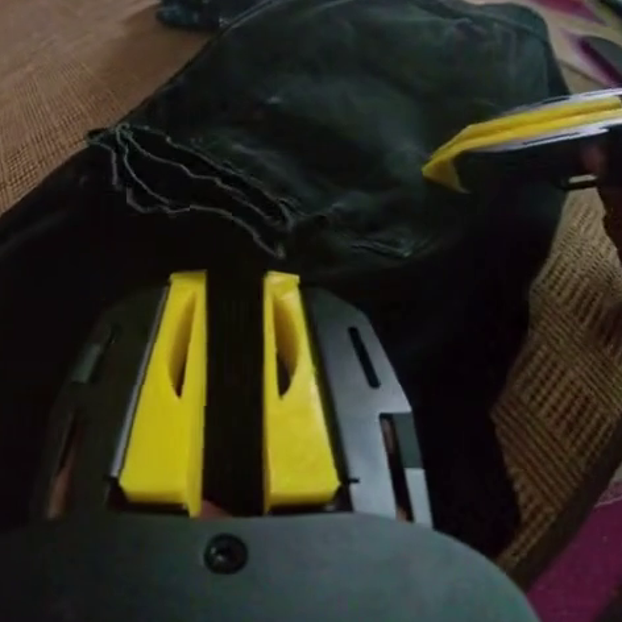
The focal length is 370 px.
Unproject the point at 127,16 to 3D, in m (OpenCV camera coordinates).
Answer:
(-0.289, -0.492, 0.444)

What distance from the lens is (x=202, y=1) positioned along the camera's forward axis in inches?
14.62

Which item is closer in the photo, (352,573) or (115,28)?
(352,573)

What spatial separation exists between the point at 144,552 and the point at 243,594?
1.6cm

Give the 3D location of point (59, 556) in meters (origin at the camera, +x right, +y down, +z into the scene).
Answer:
(-0.036, 0.040, 0.042)

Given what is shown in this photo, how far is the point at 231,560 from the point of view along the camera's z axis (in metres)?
0.05

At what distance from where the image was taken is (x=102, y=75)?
1.160 ft

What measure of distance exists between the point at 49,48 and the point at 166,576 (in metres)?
0.73

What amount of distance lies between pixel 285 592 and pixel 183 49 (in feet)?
1.66

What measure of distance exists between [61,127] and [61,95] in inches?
3.34

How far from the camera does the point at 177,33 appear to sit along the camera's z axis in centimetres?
39.1

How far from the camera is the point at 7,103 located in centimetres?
34.5

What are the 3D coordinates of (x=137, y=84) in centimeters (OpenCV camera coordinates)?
(-18.7, -25.3, 33.6)

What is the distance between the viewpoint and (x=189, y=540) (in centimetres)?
5.0

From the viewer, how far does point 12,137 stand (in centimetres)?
30.8

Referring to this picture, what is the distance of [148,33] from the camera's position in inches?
15.79

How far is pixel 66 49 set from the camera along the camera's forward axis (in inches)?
16.03

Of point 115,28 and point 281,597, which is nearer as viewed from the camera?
point 281,597

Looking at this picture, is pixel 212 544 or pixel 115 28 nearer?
pixel 212 544
